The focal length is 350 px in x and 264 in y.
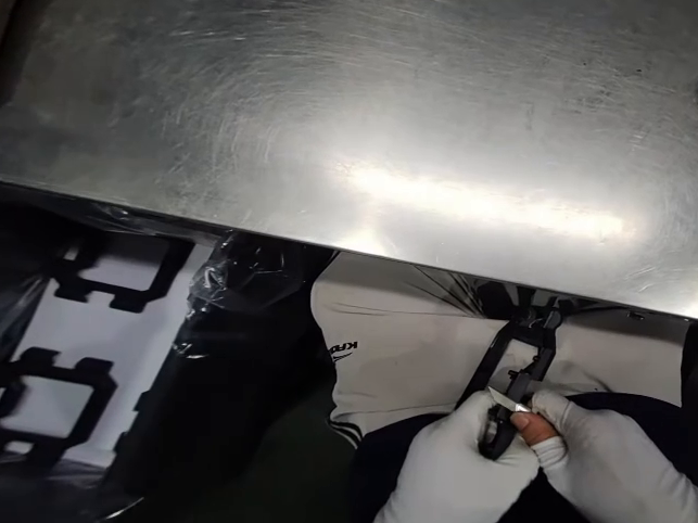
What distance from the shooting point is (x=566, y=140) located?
0.675ft

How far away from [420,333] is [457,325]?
0.039m

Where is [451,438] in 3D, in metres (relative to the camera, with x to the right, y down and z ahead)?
(0.062, 0.159, 0.234)

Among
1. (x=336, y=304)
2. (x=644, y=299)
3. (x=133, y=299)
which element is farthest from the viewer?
(x=133, y=299)

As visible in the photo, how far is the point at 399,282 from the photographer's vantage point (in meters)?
0.401

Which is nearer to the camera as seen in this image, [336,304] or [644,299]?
[644,299]

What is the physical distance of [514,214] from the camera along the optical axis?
213 mm

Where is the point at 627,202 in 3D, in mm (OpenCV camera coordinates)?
(174, -55, 189)

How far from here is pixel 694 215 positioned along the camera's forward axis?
173 mm

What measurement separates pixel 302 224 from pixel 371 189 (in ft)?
0.163

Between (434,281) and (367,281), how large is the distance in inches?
2.74

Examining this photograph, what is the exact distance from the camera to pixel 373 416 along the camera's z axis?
0.386 m

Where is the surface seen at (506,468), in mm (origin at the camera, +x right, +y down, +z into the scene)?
(91, 177, 207)

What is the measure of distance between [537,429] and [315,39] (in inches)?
14.55

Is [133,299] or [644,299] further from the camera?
[133,299]

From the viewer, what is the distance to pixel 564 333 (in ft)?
1.076

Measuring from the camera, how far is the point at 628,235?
0.615 feet

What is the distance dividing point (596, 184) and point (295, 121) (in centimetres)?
19.7

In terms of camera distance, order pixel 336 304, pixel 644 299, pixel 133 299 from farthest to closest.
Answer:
pixel 133 299 → pixel 336 304 → pixel 644 299

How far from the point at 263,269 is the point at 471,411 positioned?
0.267 metres

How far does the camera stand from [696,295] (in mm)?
171

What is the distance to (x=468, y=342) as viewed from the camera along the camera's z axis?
1.190 feet
